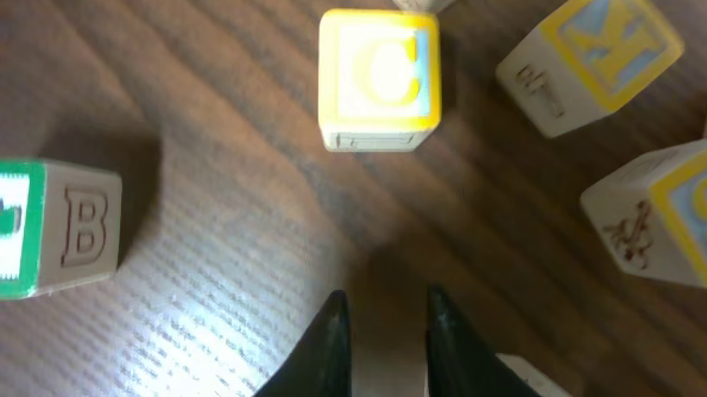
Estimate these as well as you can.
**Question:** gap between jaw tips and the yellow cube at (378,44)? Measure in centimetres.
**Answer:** 6.9

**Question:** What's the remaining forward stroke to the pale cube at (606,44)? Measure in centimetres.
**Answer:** 3.4

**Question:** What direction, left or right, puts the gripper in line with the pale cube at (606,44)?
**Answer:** right

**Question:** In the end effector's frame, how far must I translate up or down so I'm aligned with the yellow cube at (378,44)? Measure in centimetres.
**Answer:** up 6.2

